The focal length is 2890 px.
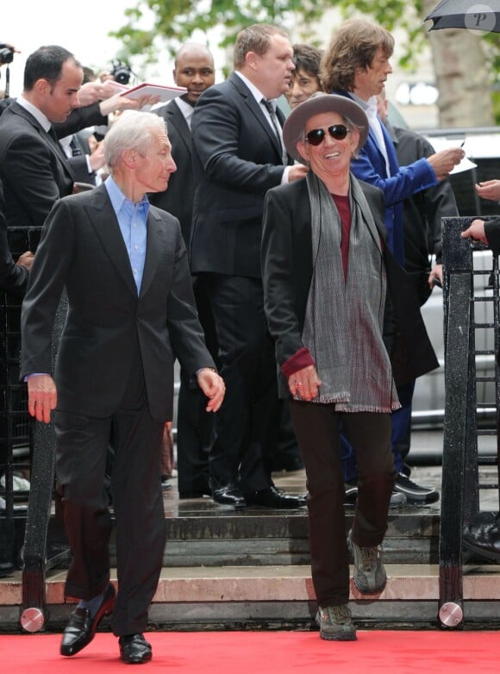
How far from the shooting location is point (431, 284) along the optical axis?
15219 millimetres

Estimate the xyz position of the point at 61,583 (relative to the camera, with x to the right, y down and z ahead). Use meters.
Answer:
(-0.83, 1.09, 12.73)

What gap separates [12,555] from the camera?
13539 millimetres

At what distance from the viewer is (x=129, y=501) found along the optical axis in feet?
37.0

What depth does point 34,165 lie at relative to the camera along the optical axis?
14250 millimetres

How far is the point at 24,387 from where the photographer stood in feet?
45.4

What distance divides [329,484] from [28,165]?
133 inches

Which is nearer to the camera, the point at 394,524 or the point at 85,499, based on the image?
the point at 85,499

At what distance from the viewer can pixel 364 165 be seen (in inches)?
555

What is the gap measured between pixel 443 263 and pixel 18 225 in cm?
254

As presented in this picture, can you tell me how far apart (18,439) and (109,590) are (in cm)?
227

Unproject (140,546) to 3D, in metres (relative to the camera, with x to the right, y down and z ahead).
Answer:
(-0.42, 0.81, 11.20)

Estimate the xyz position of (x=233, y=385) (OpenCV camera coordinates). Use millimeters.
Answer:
(-86, 249, 14758)

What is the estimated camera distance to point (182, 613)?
41.7 feet

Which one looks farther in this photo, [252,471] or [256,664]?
[252,471]

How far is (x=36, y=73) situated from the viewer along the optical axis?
587 inches

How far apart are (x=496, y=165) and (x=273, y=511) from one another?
6.72m

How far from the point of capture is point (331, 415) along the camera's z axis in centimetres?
1174

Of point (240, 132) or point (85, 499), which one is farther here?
point (240, 132)

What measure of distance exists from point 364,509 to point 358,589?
491 mm

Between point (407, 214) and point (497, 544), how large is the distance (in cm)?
313
